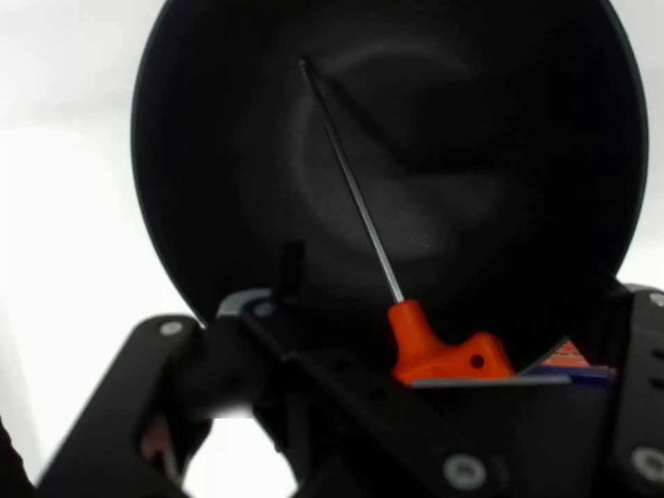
Of the black bowl at column 530, row 124 and pixel column 235, row 374, which one is farther from the camera?
the black bowl at column 530, row 124
Is pixel column 211, row 127 nearer to the camera than pixel column 72, row 57, or the other way round?
pixel column 211, row 127
Is pixel column 71, row 70 more distant from the camera than 53 cm? Reply YES or NO.
NO
Give me the direct distance from pixel column 346, row 278 to pixel column 211, row 127. Answer in cm. Round it.
roughly 9 cm
Pixel column 71, row 70 from pixel column 428, row 286, distance, in cm? Round it.
roughly 21 cm
